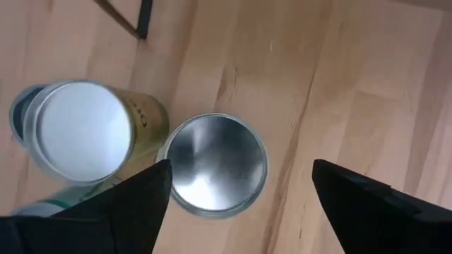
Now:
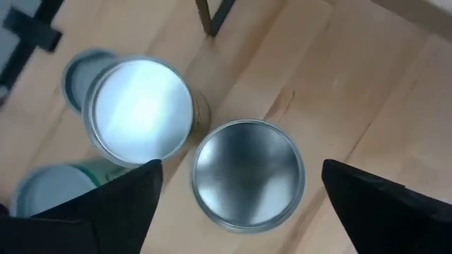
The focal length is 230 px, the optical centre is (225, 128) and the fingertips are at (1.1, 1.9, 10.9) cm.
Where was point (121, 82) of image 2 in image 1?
[58, 109]
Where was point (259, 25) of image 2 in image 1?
[183, 15]
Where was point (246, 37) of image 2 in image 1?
[175, 30]
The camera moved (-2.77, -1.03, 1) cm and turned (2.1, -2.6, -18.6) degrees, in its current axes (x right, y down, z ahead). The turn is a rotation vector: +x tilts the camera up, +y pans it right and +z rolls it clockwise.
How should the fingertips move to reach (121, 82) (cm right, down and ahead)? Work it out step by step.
Match in image 1: (58, 109)
Lens distortion: small
Corrected for the turn = (58, 109) rotated by (-2.1, 2.6, 18.6) degrees = (87, 69)
Disparity in x = 87 − 121 = -34 px
Pixels from centre = 87 − 225 = -138 px
Depth = (focal length × move right − pixels from centre × move ahead) / disparity = (230 × (-2.77) − (-138) × 1) / (-34) = (-637.1 − (-138)) / (-34) = -499.1 / (-34) = 14.7 cm
Right of the camera = (x − centre x) × depth / focal length = (121 − 225) × 14.7 / 230 = -6.6 cm
Down from the camera = (y − centre y) × depth / focal length = (82 − 128) × 14.7 / 230 = -2.9 cm
From the fingertips = (right, down, depth) − fingertips = (-6.6, -2.9, 14.7) − (1.1, 1.9, 10.9) = (-7.7, -4.8, 3.8) cm
If I closed now, would that point be between the fingertips? no
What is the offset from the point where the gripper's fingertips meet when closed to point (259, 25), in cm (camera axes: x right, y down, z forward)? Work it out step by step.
Match in image 1: (183, 15)
Lens distortion: small
Corrected for the turn = (183, 15) rotated by (-2.1, 2.6, 18.6) degrees = (230, 20)
Disparity in x = 230 − 259 = -29 px
Pixels from centre = 230 − 225 = 5 px
Depth = (focal length × move right − pixels from centre × move ahead) / disparity = (230 × (-2.77) − 5 × 1) / (-29) = (-637.1 − 5) / (-29) = -642.1 / (-29) = 22.1 cm
Right of the camera = (x − centre x) × depth / focal length = (259 − 225) × 22.1 / 230 = 3.3 cm
Down from the camera = (y − centre y) × depth / focal length = (25 − 128) × 22.1 / 230 = -9.9 cm
From the fingertips = (right, down, depth) − fingertips = (3.3, -9.9, 22.1) − (1.1, 1.9, 10.9) = (2.2, -11.8, 11.2) cm
If I closed now, would that point be between the fingertips? no
